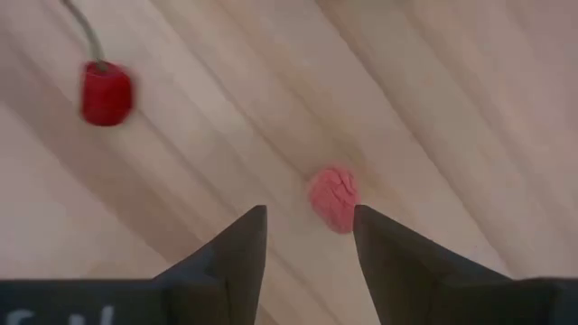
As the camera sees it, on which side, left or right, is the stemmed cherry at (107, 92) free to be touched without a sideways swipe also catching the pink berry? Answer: left
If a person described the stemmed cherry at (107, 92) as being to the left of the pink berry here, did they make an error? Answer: no
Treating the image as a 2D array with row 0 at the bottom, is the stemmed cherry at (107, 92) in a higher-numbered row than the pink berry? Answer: yes
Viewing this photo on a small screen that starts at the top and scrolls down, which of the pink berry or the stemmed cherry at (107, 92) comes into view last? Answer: the pink berry
